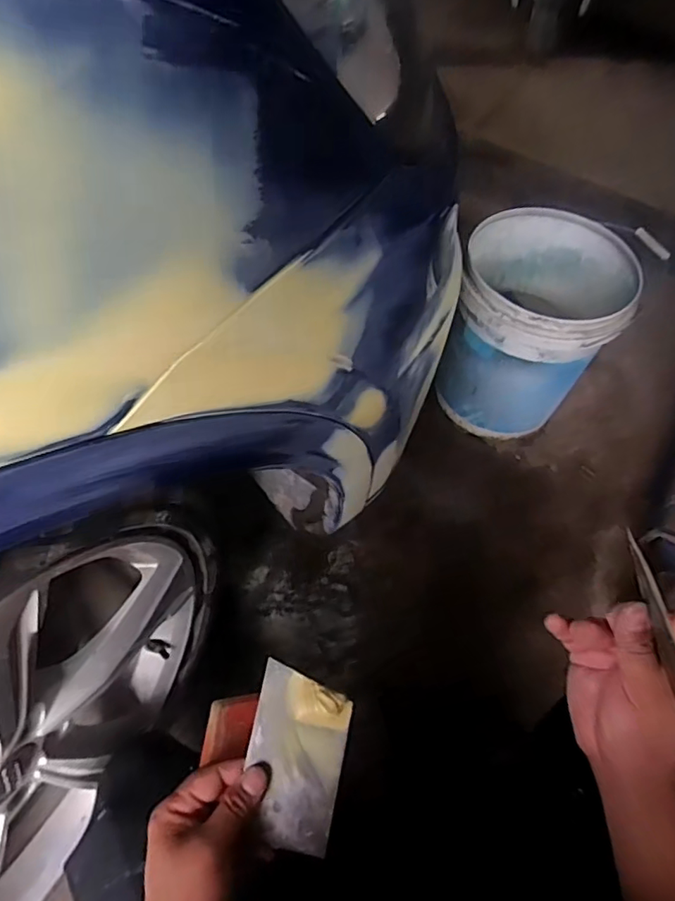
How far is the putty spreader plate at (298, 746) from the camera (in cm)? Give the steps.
Edges: (308, 678), (276, 849)
Actual size ~ 13.5 cm
Apparent size = sqrt((308 - 276)**2 + (849 - 678)**2) = 174 px
Focal length ~ 540 px
Distance from the camera = focal length * actual size / apparent size = 540 * 13.5 / 174 = 41.9 cm
